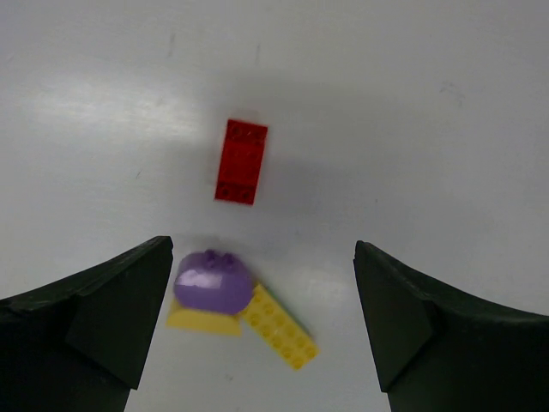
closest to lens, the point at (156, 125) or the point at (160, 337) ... the point at (156, 125)
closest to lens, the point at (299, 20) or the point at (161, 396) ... the point at (299, 20)
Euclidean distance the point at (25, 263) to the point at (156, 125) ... 6.1 in
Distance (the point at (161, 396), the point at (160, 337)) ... 2.6 in
